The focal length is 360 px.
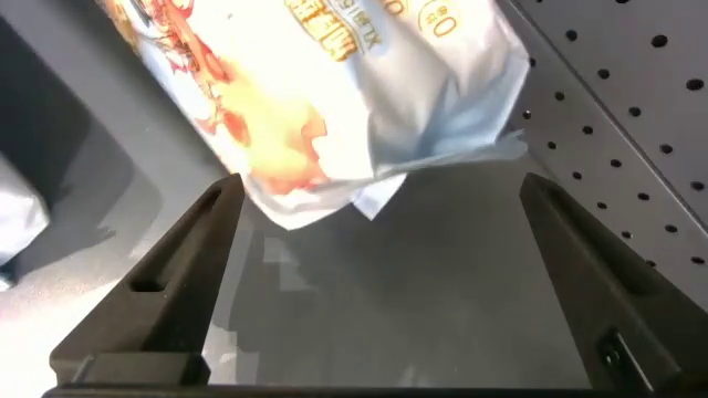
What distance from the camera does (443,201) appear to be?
7.85 inches

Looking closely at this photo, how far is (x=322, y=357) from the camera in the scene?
157 mm

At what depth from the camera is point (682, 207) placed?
0.191 meters

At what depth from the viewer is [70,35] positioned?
157 mm

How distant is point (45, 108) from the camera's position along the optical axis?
148mm

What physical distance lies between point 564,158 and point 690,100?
6.6 centimetres

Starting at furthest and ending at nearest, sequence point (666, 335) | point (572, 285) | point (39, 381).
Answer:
point (39, 381), point (572, 285), point (666, 335)

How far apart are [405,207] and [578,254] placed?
4.08 inches

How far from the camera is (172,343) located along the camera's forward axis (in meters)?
0.076

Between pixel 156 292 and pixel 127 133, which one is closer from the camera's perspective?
pixel 156 292

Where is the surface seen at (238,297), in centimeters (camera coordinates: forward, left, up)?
(15.2, 4.7, -4.1)

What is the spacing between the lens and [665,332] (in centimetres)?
6.8

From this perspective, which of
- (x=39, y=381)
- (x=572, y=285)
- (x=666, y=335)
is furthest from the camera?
(x=39, y=381)

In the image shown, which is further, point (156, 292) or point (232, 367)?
point (232, 367)

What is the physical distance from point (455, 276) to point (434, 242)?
0.021 meters

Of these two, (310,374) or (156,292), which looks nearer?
(156,292)

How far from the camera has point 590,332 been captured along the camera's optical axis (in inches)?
3.43

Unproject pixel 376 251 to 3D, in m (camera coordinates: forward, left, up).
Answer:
(0.179, -0.013, -0.026)

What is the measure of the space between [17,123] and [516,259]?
0.245 meters

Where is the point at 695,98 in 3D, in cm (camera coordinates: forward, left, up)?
(15.9, -15.4, 4.5)

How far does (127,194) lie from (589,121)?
0.762 ft

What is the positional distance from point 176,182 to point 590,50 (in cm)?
20.5

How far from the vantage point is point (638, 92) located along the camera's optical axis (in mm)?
171
